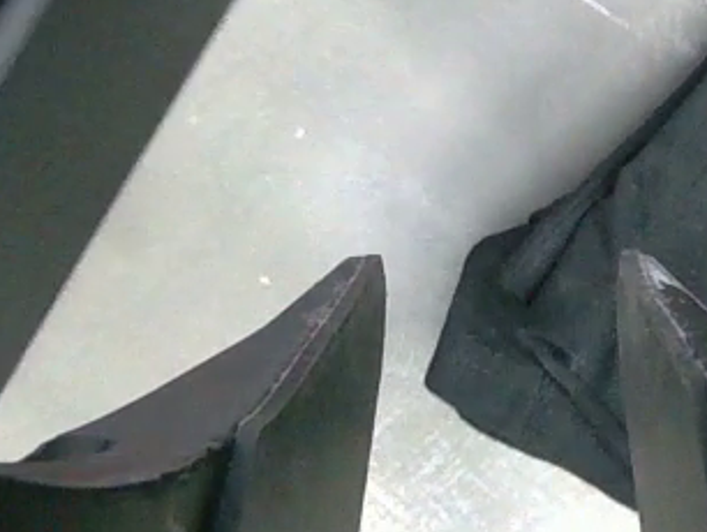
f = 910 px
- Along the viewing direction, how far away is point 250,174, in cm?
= 23.8
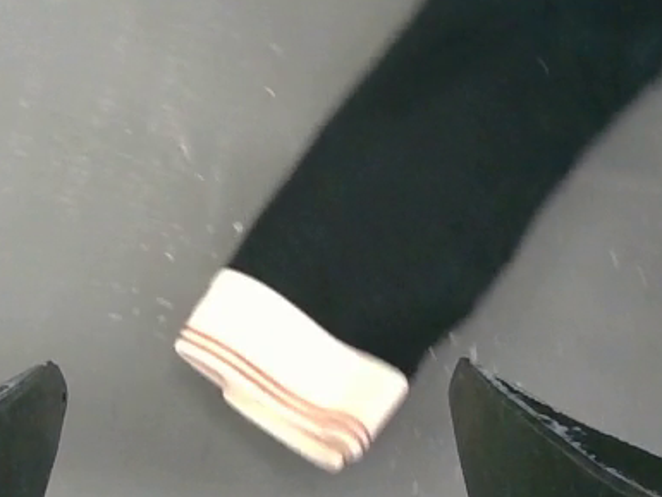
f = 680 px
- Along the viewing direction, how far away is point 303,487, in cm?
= 27.2
